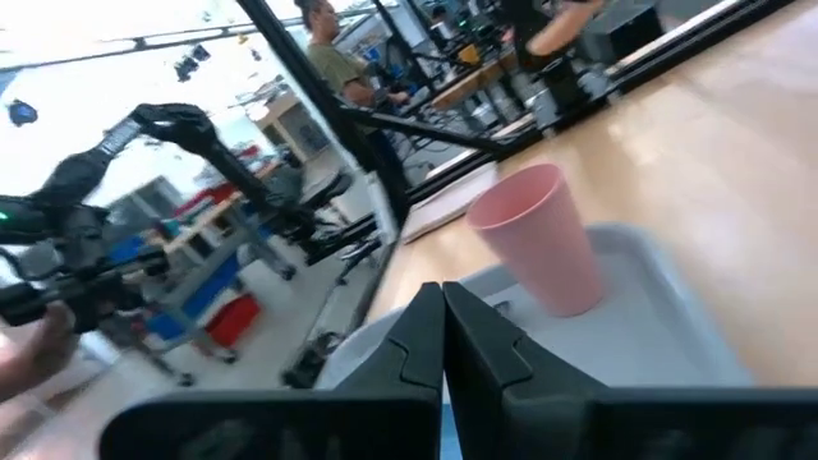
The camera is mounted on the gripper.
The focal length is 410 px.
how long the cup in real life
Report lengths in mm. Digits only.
122
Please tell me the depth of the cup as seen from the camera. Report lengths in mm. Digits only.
298
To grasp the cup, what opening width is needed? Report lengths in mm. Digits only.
64
